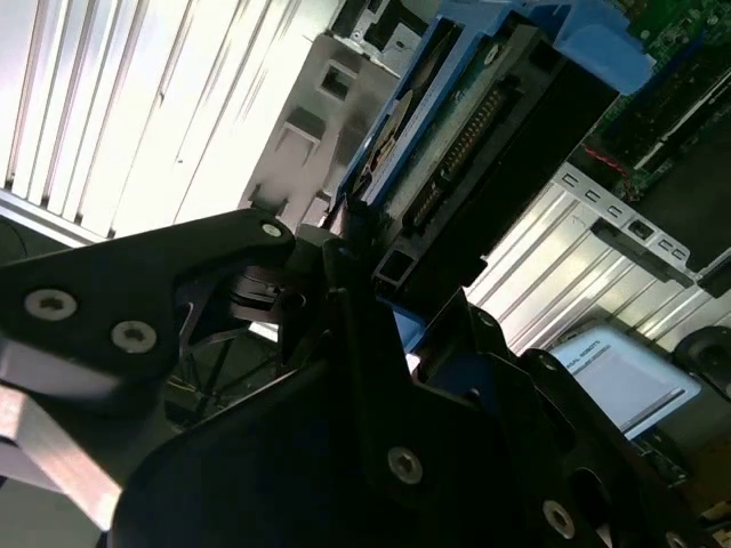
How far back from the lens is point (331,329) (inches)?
About 3.7 inches.
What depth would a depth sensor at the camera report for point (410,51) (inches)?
About 10.8 inches.
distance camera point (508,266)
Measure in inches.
About 21.9 inches.
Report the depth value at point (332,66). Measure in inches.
About 15.8 inches.
